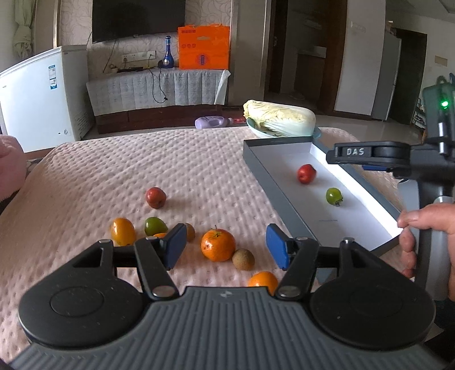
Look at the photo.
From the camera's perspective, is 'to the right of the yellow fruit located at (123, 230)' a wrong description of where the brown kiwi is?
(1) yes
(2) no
2
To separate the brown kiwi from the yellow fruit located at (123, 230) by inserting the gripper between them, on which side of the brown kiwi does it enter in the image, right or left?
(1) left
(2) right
1
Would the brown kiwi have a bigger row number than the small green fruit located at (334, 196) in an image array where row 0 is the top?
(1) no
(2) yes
2
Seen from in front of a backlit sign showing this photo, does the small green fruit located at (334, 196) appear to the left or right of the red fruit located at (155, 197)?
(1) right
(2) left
1
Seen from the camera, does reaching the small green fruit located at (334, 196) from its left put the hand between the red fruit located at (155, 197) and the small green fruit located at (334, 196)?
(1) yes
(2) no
1
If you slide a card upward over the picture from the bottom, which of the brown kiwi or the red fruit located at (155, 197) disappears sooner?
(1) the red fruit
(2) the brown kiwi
2
